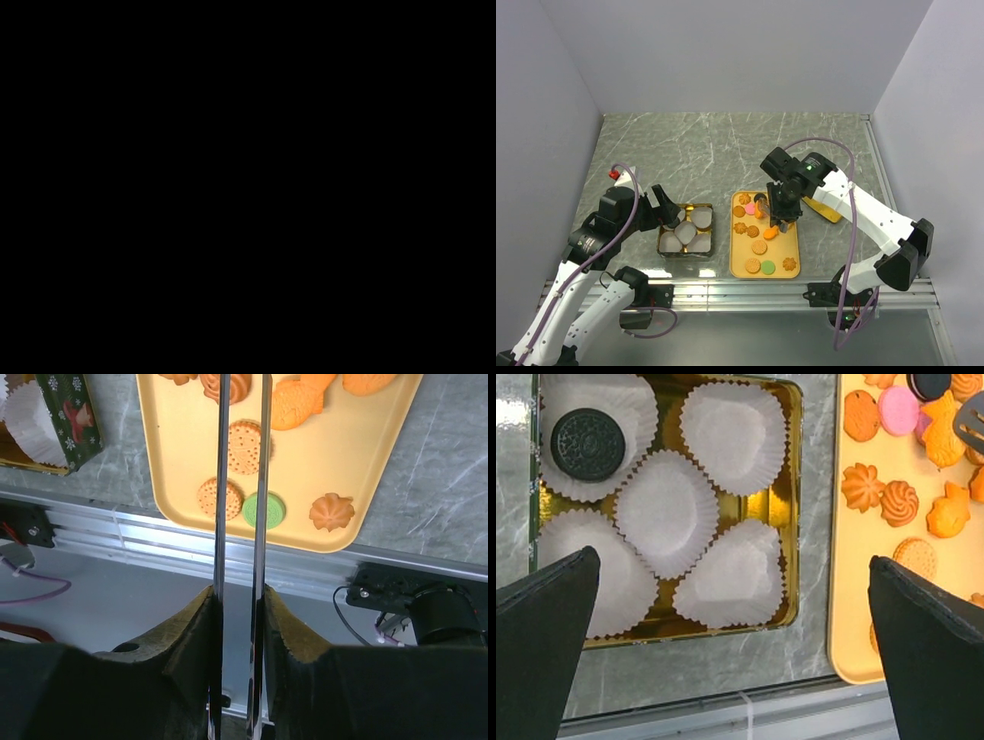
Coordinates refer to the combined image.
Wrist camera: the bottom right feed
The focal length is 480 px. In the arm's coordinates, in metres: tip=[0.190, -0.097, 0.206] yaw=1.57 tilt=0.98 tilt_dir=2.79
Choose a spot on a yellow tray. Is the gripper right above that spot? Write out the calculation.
Yellow tray: at (983, 554)
Spot straight below the gripper: (619, 536)
Offset right in the image ≈ 0.369 m
Offset up in the image ≈ -0.024 m
Image right, in the arm's axes = (cos(yaw), sin(yaw)) = (cos(1.57), sin(1.57)) = (0.001, 1.000)
Image up, in the arm's axes = (-sin(yaw), cos(yaw)) = (-1.000, 0.001)
Move = offset right · image right + offset up · image up = 0.369 · (0.001, 1.000) + (-0.024) · (-1.000, 0.001) = (0.024, 0.369) m
Goal = tip + move = (0.190, -0.097) + (0.024, 0.369) = (0.214, 0.272) m
Distance to move = √(0.024² + 0.369²) = 0.370 m
Lined up (within 0.02 m)? 0.370 ≥ 0.02, so no
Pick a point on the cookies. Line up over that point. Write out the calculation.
Cookies: at (898, 503)
Spot straight below the gripper: (619, 536)
Offset right in the image ≈ 0.244 m
Offset up in the image ≈ 0.026 m
Image right, in the arm's axes = (cos(yaw), sin(yaw)) = (cos(1.57), sin(1.57)) = (0.001, 1.000)
Image up, in the arm's axes = (-sin(yaw), cos(yaw)) = (-1.000, 0.001)
Move = offset right · image right + offset up · image up = 0.244 · (0.001, 1.000) + 0.026 · (-1.000, 0.001) = (-0.026, 0.244) m
Goal = tip + move = (0.190, -0.097) + (-0.026, 0.244) = (0.164, 0.147) m
Distance to move = √((-0.026)² + 0.244²) = 0.245 m
Lined up already (within 0.02 m)? 0.245 ≥ 0.02, so no
